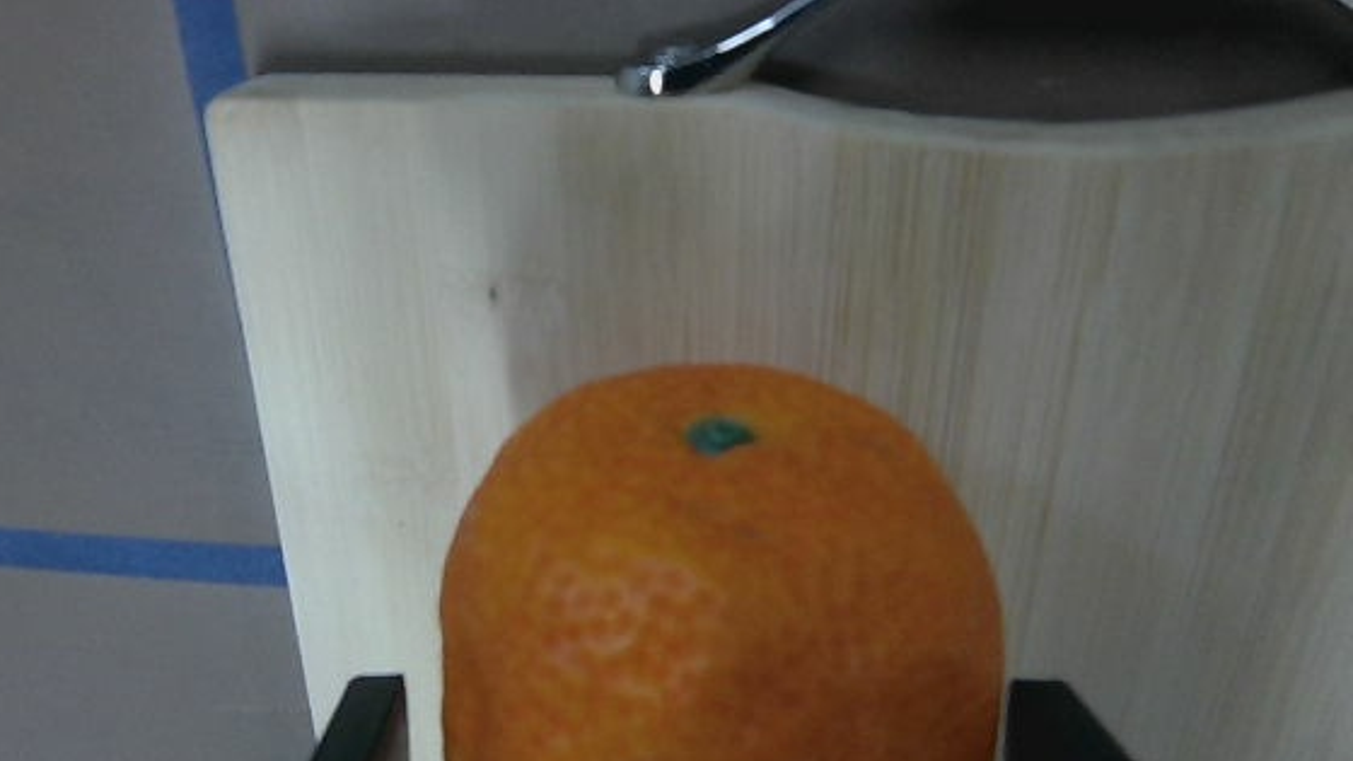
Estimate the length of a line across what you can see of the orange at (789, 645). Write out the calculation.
Actual span ~ 6.4 cm
Endpoints: (443, 645), (1001, 645)
Span in the image = 1001 - 443 = 558 px
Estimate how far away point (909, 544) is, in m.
0.12
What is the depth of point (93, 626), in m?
0.24
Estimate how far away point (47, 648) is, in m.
0.25
